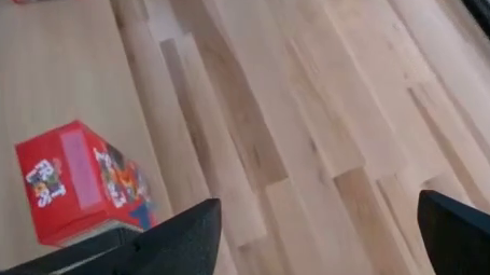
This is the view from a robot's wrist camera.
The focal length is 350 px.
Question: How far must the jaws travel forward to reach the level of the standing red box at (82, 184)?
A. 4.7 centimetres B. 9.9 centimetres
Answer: B

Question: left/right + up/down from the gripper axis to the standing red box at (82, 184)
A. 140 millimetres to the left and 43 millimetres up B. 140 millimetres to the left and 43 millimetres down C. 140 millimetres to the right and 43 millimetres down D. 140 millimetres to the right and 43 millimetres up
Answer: B

